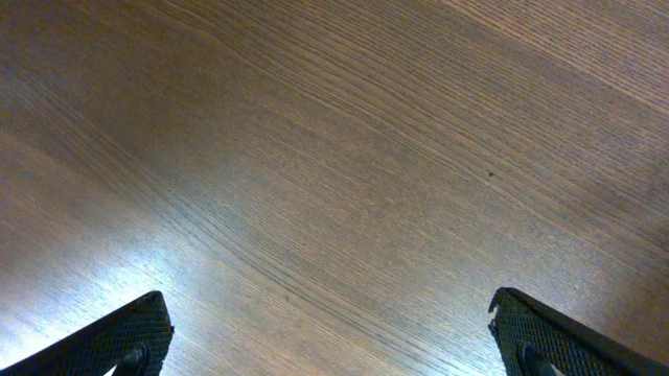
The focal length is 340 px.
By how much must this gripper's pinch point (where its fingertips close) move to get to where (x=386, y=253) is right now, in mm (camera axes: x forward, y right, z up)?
(194, 44, -21)

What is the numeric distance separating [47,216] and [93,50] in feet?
0.59

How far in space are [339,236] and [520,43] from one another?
20.4 centimetres

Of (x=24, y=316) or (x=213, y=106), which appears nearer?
(x=213, y=106)

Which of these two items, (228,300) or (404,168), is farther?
(228,300)

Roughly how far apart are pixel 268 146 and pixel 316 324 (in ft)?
0.55

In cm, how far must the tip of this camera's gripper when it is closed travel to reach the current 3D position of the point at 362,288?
21.2

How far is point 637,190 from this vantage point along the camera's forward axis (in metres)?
0.25

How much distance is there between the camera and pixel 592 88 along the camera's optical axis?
0.792 feet

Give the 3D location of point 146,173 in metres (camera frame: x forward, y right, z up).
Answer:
(0.321, -0.179, 0.014)

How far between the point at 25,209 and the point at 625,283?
562 mm

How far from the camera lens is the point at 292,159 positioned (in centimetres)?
29.2

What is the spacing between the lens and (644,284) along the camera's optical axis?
0.26m

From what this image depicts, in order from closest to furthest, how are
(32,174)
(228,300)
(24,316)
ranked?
(228,300)
(32,174)
(24,316)

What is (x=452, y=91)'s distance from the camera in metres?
0.26

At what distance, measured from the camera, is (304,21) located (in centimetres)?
27.2

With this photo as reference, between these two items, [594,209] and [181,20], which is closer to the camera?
[594,209]

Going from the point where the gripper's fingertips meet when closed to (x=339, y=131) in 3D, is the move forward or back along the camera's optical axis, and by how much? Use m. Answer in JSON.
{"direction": "forward", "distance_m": 0.185}

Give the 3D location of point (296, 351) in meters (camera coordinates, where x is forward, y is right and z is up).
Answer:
(0.321, -0.037, -0.155)

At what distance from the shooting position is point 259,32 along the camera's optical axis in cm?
28.0

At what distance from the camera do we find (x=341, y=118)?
0.28m

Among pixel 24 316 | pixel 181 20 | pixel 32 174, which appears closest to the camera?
pixel 181 20

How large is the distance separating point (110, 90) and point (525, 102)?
35.9 centimetres

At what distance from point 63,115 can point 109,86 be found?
62 mm

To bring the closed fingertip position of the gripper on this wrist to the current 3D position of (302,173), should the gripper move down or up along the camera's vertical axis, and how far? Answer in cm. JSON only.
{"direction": "up", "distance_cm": 4.6}

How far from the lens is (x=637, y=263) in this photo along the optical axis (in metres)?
0.25

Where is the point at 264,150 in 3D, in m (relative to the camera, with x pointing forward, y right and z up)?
(0.295, -0.061, 0.033)
